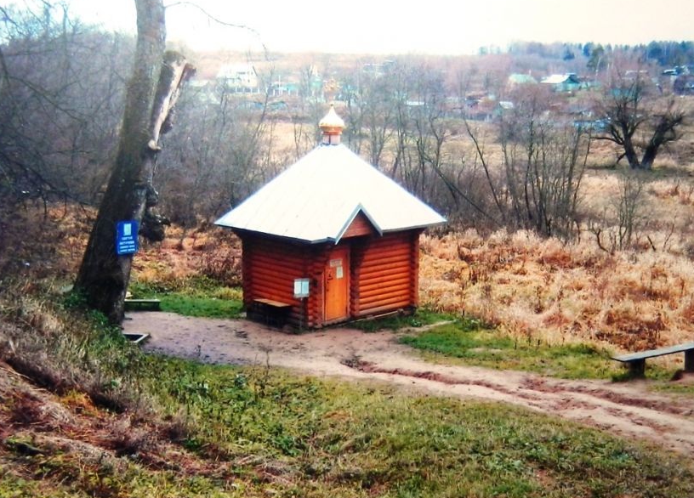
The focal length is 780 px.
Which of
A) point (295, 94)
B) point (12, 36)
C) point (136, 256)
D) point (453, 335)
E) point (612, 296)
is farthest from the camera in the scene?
point (295, 94)

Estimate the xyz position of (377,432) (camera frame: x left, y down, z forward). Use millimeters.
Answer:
(-364, 2208, 9419)

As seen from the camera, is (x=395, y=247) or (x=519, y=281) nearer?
(x=395, y=247)

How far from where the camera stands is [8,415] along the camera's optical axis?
23.2 ft

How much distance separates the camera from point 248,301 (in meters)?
18.1

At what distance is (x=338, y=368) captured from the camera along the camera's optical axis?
13.9m

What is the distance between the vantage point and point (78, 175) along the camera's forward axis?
75.6 feet

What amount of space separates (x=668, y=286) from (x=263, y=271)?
10437mm

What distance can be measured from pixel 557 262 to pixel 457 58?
39.3 metres

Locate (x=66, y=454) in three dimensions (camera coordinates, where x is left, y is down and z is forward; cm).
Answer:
(238, 175, 666)

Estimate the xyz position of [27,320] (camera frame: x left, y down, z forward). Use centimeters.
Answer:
(404, 91, 990)

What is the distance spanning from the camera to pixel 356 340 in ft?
52.9

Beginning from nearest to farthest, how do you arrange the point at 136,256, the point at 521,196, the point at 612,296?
the point at 612,296
the point at 136,256
the point at 521,196

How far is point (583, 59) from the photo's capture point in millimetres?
60225

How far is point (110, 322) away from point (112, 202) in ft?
7.33

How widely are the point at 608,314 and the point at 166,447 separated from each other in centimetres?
1238

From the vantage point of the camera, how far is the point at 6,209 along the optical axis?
18846mm

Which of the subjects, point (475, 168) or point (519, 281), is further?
point (475, 168)

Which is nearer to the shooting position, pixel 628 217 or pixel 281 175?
pixel 281 175

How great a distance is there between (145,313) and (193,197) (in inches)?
576

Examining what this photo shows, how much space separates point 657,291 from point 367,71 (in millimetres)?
28002

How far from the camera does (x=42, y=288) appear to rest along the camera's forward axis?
12891 millimetres

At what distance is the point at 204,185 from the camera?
33426 mm
